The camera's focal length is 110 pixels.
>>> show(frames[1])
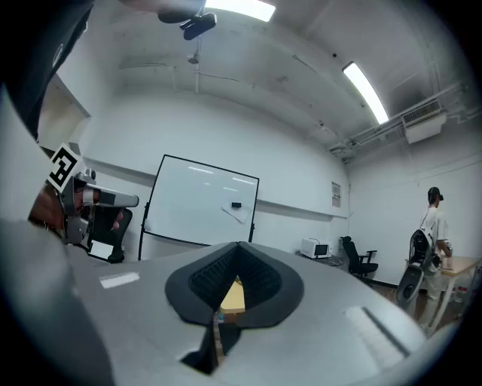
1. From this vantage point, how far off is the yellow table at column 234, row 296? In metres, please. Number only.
0.5
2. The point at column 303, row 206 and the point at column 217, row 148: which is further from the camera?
point at column 303, row 206
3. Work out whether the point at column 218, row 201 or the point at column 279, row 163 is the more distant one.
point at column 279, row 163
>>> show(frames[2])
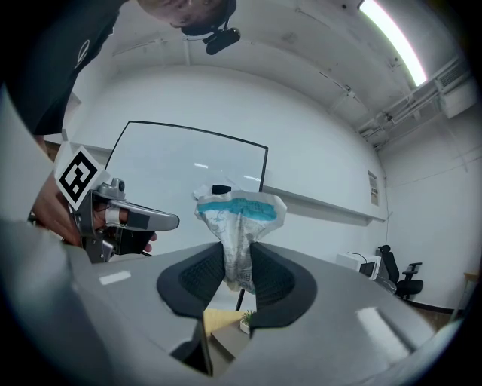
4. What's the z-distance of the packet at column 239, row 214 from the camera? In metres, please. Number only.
0.1
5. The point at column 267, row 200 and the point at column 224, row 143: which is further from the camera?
point at column 224, row 143
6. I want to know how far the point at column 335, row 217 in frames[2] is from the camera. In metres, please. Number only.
1.2
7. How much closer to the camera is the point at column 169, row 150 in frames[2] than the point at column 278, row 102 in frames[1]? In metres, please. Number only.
1.0
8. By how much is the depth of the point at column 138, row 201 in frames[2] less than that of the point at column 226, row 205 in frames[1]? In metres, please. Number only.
0.7
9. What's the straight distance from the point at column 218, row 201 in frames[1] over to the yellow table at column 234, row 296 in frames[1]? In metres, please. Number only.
0.9
